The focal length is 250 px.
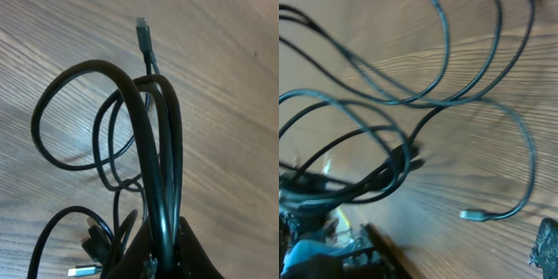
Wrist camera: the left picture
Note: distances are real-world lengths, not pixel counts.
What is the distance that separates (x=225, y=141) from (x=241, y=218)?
0.461 ft

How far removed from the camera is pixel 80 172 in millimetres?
328

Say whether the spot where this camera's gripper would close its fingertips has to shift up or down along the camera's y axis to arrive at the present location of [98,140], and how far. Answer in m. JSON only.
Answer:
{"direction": "up", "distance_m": 0.032}

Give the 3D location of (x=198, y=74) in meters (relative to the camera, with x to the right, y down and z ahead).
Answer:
(0.095, -0.105, 0.395)

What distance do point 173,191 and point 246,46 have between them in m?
0.448

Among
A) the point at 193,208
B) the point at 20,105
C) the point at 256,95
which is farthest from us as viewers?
the point at 256,95

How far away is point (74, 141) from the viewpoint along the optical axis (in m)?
0.326

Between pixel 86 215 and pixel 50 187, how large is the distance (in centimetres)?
5.7

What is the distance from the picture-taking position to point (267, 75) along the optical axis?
45.1 cm

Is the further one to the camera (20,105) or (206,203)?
(206,203)

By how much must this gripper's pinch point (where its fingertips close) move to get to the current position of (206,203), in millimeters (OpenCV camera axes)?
(98, 69, 302)

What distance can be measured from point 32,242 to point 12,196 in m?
0.058

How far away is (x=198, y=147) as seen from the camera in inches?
15.45

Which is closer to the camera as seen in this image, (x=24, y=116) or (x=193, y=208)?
(x=24, y=116)

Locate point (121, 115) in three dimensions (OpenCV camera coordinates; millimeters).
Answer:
(-23, -33, 349)

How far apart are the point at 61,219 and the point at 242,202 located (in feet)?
0.965

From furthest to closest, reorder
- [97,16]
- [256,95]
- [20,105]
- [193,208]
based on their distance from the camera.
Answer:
[256,95], [193,208], [97,16], [20,105]

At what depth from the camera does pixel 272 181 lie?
17.77 inches

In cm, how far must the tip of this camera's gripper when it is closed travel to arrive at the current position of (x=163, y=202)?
3.7

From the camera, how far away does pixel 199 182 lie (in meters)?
0.392

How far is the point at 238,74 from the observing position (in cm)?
42.5

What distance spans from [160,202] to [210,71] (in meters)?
0.381

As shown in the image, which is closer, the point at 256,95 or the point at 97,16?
the point at 97,16

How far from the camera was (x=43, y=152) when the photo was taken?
309mm

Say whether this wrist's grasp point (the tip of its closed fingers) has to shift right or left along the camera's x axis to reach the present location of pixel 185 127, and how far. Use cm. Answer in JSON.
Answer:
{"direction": "right", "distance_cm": 6.1}

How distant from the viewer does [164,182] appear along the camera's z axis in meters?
0.067

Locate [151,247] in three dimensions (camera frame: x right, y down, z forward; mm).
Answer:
(3, 30, 69)
